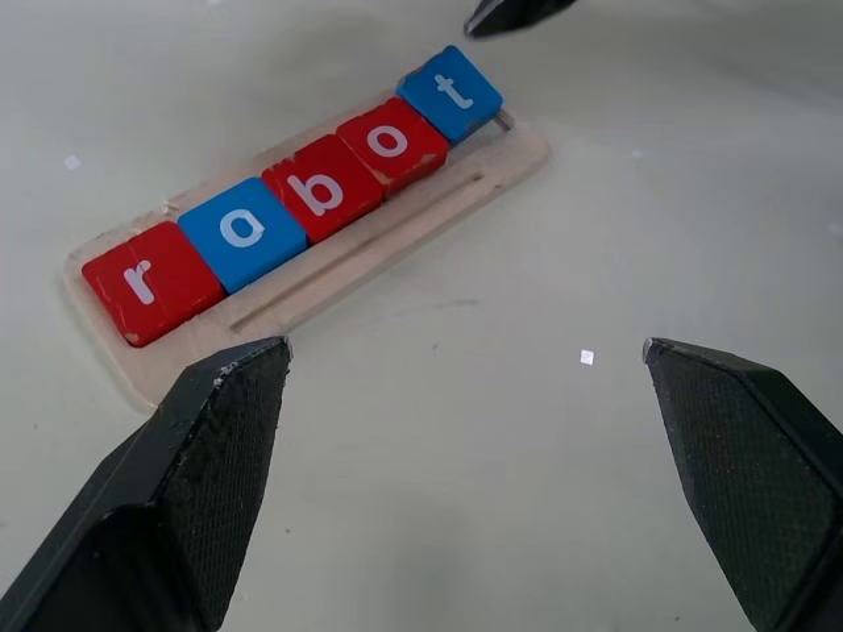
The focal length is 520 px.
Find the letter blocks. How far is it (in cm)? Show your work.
Position in the image: (297, 198)
Edge pixels: (288, 208), (363, 164)
Size in pixels = sqrt((363 - 288)^2 + (208 - 164)^2) = 87 px
Actual size ≈ 3.0 cm
Depth = focal length * actual size / size in pixels = 520 * 3.0 / 87 = 17.9 cm
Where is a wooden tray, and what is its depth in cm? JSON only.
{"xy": [436, 212], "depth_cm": 18.2}
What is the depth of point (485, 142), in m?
0.195
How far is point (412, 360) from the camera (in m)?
0.162
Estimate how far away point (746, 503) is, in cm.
7.1
